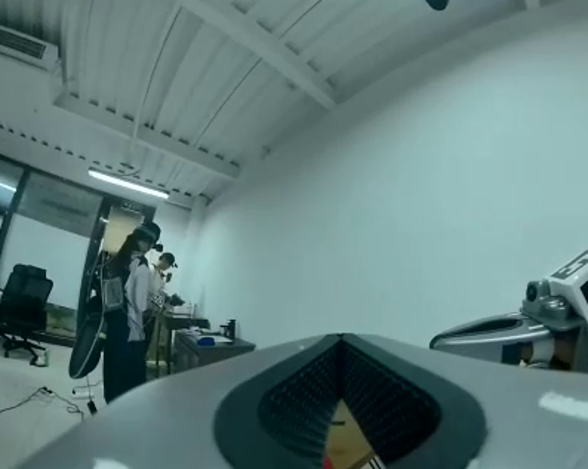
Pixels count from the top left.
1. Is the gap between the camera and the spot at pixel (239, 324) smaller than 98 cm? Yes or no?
no
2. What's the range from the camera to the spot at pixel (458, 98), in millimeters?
921 mm
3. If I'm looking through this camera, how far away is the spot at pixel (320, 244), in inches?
58.8 in
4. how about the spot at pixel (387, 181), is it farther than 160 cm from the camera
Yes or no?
no
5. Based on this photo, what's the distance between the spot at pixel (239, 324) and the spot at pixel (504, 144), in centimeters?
238.8 cm
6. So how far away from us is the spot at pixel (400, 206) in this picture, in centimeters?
109.3 cm
